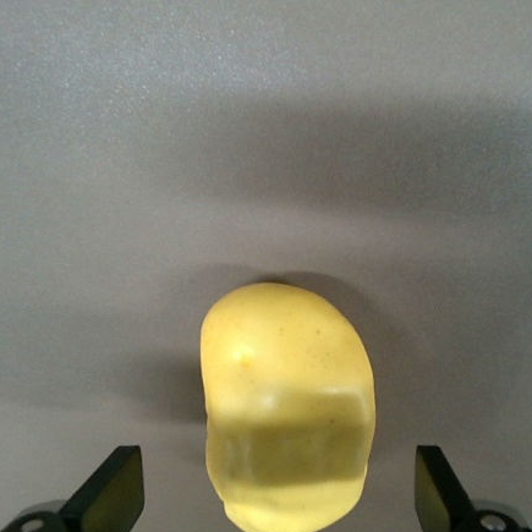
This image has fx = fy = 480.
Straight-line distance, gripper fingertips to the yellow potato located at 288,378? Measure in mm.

50

